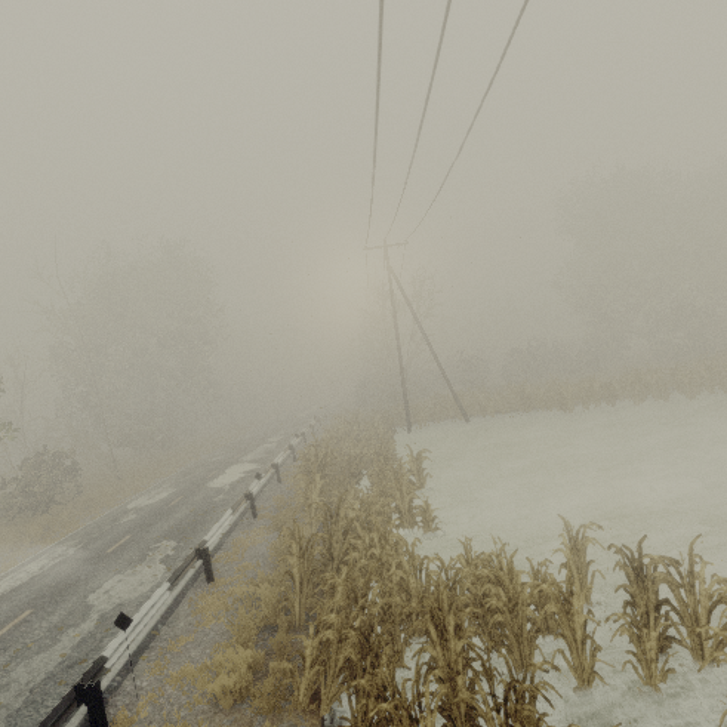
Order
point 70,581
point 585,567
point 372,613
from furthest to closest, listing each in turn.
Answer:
point 70,581 → point 585,567 → point 372,613

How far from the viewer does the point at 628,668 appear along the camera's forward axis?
719 centimetres

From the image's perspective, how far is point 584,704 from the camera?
21.5ft

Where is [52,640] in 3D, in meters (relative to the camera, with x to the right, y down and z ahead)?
(-6.41, 5.70, 9.50)

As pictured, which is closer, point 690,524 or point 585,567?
point 585,567

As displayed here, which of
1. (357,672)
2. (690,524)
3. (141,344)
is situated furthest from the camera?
(141,344)

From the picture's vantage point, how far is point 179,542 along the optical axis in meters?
14.6

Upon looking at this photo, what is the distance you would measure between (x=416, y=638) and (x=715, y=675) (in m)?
4.30

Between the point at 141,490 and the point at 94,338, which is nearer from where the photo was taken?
the point at 141,490

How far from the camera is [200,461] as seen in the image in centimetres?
3231

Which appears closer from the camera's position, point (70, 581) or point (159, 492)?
point (70, 581)

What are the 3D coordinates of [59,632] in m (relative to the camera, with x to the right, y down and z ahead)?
(-6.43, 5.70, 9.77)

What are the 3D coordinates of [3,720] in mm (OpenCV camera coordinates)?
(-5622, 5572, 7179)

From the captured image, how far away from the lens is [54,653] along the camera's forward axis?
8967mm

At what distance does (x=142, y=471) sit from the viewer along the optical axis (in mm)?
31224

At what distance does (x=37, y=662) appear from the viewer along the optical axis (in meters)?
8.73

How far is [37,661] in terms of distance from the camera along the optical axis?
877 cm

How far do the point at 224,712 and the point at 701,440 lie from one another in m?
18.6

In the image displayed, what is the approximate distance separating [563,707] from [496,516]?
7968mm
